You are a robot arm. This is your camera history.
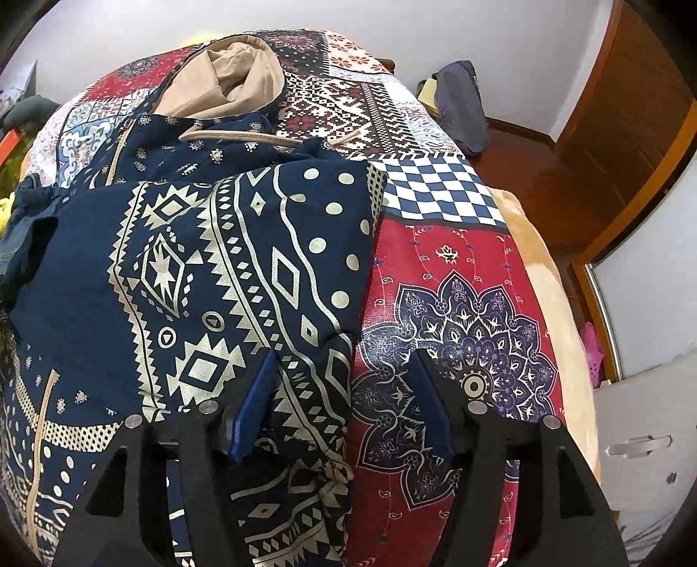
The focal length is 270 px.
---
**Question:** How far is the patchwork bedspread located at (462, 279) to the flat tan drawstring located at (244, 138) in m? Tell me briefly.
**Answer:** approx 0.159 meters

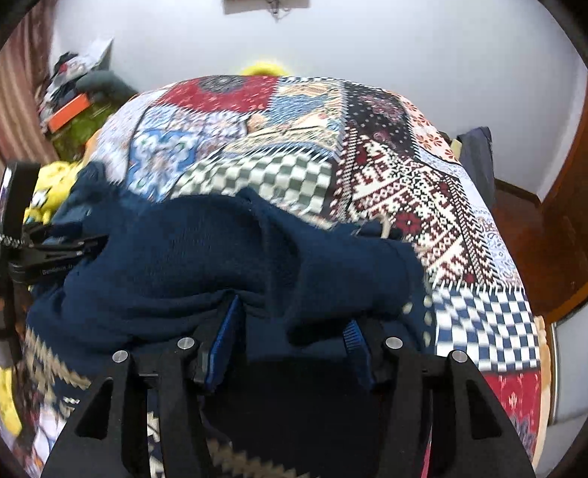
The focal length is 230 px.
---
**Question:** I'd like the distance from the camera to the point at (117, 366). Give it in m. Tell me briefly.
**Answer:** 0.050 meters, roughly.

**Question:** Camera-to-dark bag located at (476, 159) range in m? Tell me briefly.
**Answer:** About 0.853 meters from the camera.

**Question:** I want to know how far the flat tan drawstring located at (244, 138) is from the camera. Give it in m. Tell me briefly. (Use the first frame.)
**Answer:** It's about 0.145 meters away.

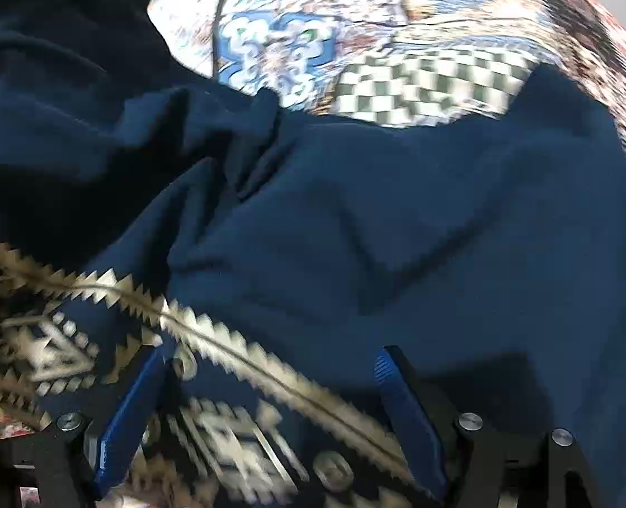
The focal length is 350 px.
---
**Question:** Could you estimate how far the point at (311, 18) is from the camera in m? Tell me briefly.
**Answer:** Roughly 0.313 meters from the viewpoint.

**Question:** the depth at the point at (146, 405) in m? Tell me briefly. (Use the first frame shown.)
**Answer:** It's roughly 0.095 meters from the lens.

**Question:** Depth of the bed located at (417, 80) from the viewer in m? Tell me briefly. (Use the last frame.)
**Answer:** That's 0.239 meters.

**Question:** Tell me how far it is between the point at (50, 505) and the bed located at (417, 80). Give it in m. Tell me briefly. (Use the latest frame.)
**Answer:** Around 0.305 meters, point to point.

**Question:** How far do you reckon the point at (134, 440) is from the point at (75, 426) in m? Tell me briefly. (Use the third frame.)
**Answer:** Close to 0.018 meters.

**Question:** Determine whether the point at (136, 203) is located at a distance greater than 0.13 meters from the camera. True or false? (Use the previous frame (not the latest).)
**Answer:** true

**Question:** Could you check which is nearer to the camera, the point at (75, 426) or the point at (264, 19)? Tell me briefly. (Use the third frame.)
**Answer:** That would be the point at (75, 426).

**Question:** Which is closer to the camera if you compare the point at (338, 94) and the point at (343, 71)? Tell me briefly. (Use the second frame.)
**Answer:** The point at (338, 94) sits closer.

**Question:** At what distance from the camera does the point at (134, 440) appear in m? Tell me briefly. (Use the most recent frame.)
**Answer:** Around 0.072 meters.

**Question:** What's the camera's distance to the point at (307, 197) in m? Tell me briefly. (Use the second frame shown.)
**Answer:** Somewhere near 0.250 meters.

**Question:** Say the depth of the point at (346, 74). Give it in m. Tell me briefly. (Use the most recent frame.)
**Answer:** 0.282 meters or so.

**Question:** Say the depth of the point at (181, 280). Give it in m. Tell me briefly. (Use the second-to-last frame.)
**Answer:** It's about 0.109 meters away.

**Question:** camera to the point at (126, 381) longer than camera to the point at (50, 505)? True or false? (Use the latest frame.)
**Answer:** true

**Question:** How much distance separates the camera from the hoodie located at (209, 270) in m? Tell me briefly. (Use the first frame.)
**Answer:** The hoodie located at (209, 270) sits about 0.113 meters away.

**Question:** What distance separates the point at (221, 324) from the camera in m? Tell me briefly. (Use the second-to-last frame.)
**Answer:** Around 0.083 meters.

